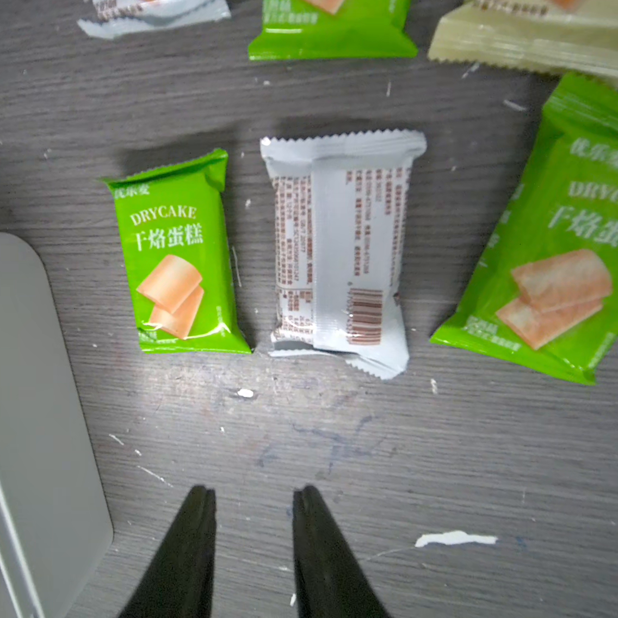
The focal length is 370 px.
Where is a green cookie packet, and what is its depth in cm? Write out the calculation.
Pixel: (335, 9)
Edge pixels: (263, 12), (407, 10)
Size in the image = √((407 − 263)² + (12 − 10)²) = 144 px
Actual size ≈ 4.4 cm
Depth = focal length × actual size / size in the image = 370 × 4.4 / 144 = 11.3 cm
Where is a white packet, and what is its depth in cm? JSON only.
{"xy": [339, 177], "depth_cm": 12.4}
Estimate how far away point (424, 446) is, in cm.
15.8
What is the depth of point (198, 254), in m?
0.144
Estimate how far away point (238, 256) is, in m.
0.156
